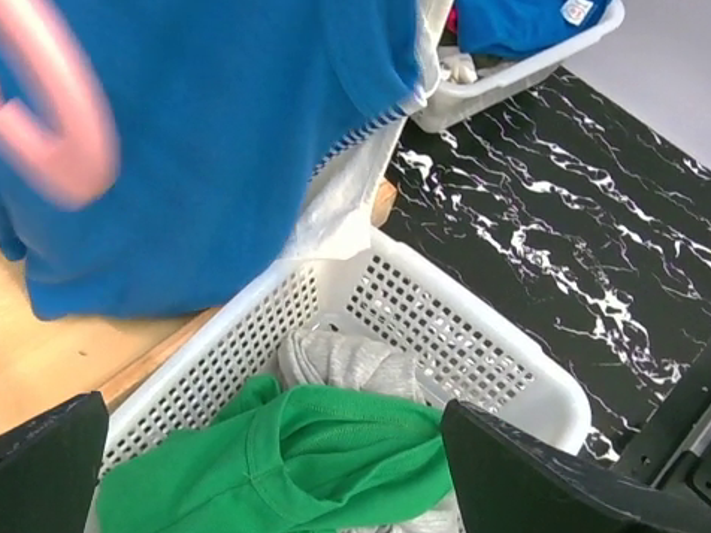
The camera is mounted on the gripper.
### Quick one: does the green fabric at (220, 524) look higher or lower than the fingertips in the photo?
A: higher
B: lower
B

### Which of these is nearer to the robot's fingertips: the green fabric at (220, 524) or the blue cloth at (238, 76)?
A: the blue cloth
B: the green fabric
A

